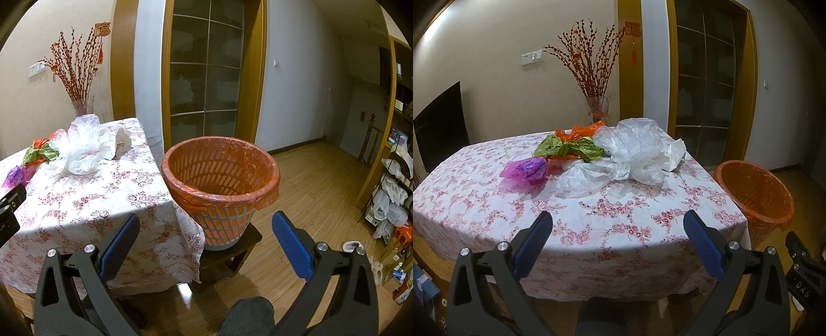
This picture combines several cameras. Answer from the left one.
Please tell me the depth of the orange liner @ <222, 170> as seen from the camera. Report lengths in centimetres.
About 53.2 cm.
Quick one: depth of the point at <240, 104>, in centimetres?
About 170.7 cm.
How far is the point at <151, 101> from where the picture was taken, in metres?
About 1.022 m.
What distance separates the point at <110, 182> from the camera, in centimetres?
About 26.4 cm.
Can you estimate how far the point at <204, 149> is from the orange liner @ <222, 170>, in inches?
About 3.8 in.
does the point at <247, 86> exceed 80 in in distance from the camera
No.
